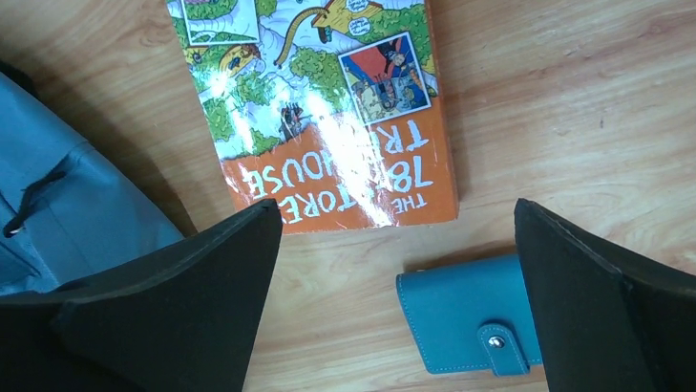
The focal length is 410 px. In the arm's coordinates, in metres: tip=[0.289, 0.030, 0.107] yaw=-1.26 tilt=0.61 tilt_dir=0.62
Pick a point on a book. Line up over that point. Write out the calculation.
Book: pixel (302, 68)
Going straight down, the gripper lands at: (415, 155)
Offset right in the image ≈ -0.059 m
Offset up in the image ≈ 0.045 m
Image right, in the arm's axes = (cos(yaw), sin(yaw)) = (cos(-1.26), sin(-1.26)) = (0.306, -0.952)
Image up, in the arm's axes = (-sin(yaw), cos(yaw)) = (0.952, 0.306)
Move = offset right × image right + offset up × image up = -0.059 × (0.306, -0.952) + 0.045 × (0.952, 0.306) = (0.025, 0.070) m
Goal = tip + move = (0.289, 0.030) + (0.025, 0.070) = (0.314, 0.100) m
Distance to move = √(0.025² + 0.070²) = 0.074 m
Lined up already (within 0.02 m)? 0.074 ≥ 0.02, so no
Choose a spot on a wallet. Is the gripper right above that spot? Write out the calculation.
Wallet: pixel (464, 311)
Going straight down, the gripper lands at: (415, 155)
Offset right in the image ≈ 0.029 m
Offset up in the image ≈ -0.100 m
Image right, in the arm's axes = (cos(yaw), sin(yaw)) = (cos(-1.26), sin(-1.26)) = (0.306, -0.952)
Image up, in the arm's axes = (-sin(yaw), cos(yaw)) = (0.952, 0.306)
Move = offset right × image right + offset up × image up = 0.029 × (0.306, -0.952) + (-0.100) × (0.952, 0.306) = (-0.086, -0.058) m
Goal = tip + move = (0.289, 0.030) + (-0.086, -0.058) = (0.203, -0.028) m
Distance to move = √((-0.086)² + (-0.058)²) = 0.104 m
Lined up (within 0.02 m)? 0.104 ≥ 0.02, so no
